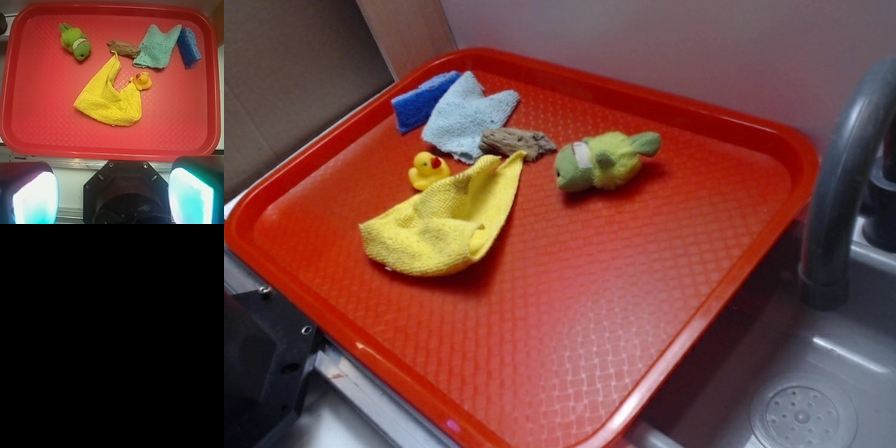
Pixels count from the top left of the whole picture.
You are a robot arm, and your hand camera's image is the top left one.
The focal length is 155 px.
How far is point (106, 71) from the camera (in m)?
0.292
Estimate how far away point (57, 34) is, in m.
0.316
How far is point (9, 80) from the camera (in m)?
0.295
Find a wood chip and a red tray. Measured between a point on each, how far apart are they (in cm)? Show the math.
Wood chip: at (124, 47), depth ≈ 30.1 cm
Red tray: at (18, 116), depth ≈ 30.1 cm
Offset across the image ≈ 25.1 cm
Depth offset = 30.1 - 30.1 = 0.0 cm
Total distance = sqrt(offset across the image^2 + depth offset^2) = sqrt(25.1^2 + 0.0^2) = 25.1 cm
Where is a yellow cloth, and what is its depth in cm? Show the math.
Position in the image: (109, 98)
Opposite edges: (92, 77), (141, 115)
Apparent span = sqrt((141 - 92)^2 + (115 - 77)^2) = 62 px
Actual span ≈ 11.7 cm
Distance = focal length * actual span / apparent span = 155 * 11.7 / 62 = 29.2 cm
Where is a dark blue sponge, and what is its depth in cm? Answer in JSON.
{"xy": [188, 46], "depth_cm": 29.1}
